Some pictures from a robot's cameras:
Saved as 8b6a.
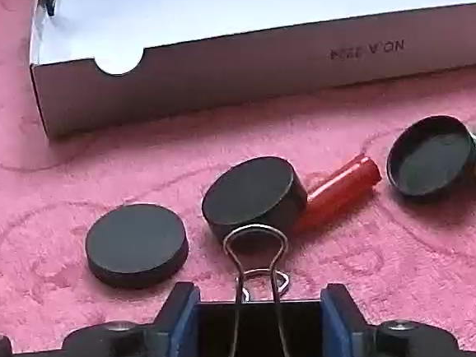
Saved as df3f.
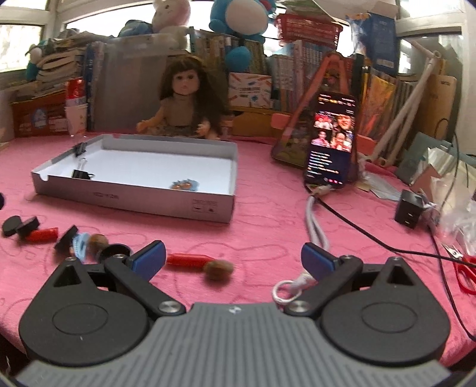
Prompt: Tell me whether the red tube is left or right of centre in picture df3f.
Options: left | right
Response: left

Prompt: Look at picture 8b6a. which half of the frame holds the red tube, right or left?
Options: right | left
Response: right

